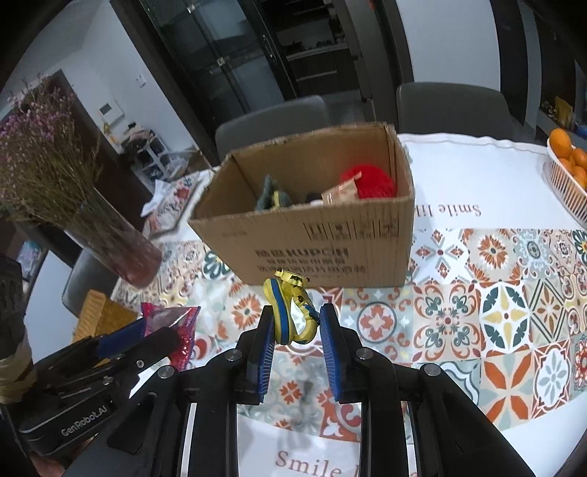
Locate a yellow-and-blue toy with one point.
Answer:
[290, 312]

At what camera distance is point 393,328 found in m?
0.240

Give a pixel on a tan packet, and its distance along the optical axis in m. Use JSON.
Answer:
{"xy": [339, 192], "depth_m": 0.253}

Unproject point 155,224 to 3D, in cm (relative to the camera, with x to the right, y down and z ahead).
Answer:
(-37.7, -7.5, 51.8)

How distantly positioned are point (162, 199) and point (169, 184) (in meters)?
0.074

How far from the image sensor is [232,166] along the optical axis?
0.311m

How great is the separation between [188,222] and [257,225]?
0.281ft

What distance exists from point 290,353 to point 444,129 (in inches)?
23.79

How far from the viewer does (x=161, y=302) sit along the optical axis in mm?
396

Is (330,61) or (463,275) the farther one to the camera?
(330,61)

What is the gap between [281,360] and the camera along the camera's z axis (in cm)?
26.4

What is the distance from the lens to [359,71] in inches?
41.40

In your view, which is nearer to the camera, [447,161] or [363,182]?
[363,182]

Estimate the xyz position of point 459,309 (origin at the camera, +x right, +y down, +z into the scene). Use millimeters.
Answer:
(197, 69, 218)

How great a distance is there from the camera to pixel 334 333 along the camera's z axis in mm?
92

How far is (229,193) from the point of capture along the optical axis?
307 mm

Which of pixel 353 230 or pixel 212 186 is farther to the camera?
pixel 212 186

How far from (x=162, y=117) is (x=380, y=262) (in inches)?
73.66

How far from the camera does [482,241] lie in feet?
0.819
